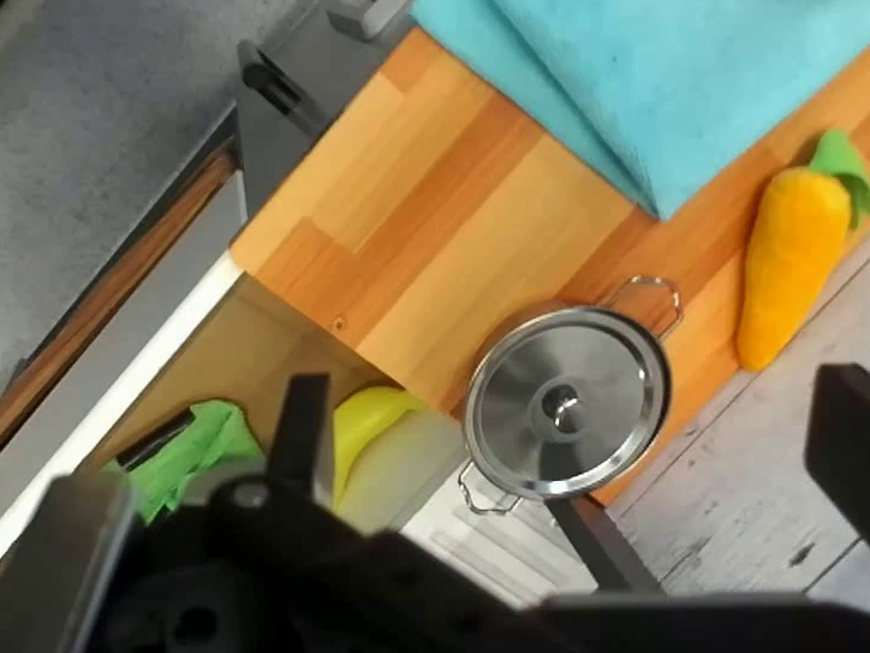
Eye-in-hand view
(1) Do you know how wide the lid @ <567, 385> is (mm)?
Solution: 99
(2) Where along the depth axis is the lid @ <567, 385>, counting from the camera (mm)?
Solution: 420
